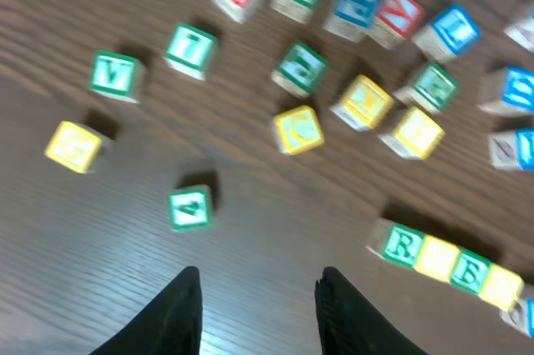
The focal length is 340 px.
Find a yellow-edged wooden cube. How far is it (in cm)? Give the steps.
Location: (361, 109)
Opposite edges: (348, 123), (378, 87)
Size in the image = sqrt((378 - 348)^2 + (123 - 87)^2) = 47 px
Actual size ≈ 3.7 cm
Depth = focal length * actual size / size in the image = 340 * 3.7 / 47 = 26.8 cm
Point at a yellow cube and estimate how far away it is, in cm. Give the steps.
Location: (298, 133)
Opposite edges: (275, 137), (318, 123)
Size in the image = sqrt((318 - 275)^2 + (137 - 123)^2) = 45 px
Actual size ≈ 3.5 cm
Depth = focal length * actual size / size in the image = 340 * 3.5 / 45 = 26.4 cm
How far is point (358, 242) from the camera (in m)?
0.302
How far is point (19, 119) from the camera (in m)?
0.281
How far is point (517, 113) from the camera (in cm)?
31.0
